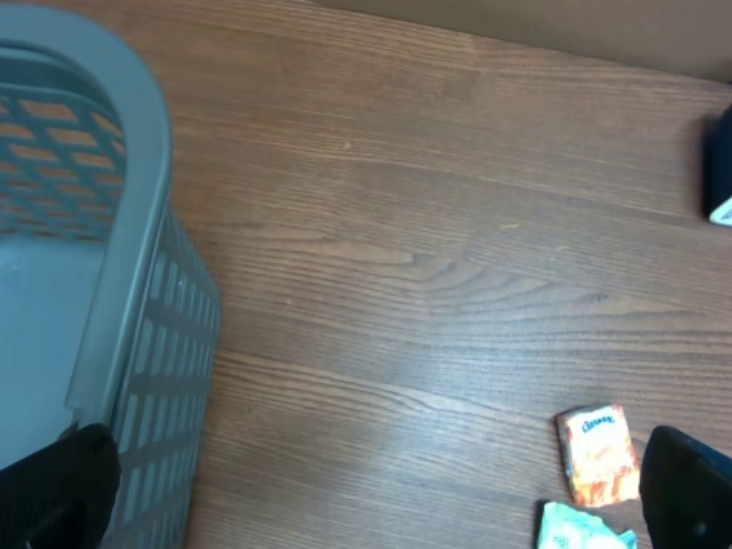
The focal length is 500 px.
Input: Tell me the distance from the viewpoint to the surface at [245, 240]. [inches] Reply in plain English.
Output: The surface at [245, 240] lies at roughly 18.8 inches from the camera.
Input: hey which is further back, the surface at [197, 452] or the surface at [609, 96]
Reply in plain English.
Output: Depth comparison of the surface at [197, 452] and the surface at [609, 96]: the farther is the surface at [609, 96].
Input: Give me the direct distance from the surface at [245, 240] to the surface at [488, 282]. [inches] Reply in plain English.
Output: The distance from the surface at [245, 240] to the surface at [488, 282] is 9.2 inches.
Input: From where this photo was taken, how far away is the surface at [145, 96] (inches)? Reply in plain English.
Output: The scene depth at the surface at [145, 96] is 7.5 inches.
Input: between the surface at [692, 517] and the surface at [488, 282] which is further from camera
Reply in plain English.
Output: Seen from the camera, of the surface at [692, 517] and the surface at [488, 282] the further one is the surface at [488, 282].
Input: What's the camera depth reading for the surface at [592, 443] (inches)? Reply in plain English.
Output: Looking through the camera, the surface at [592, 443] is about 16.1 inches away.
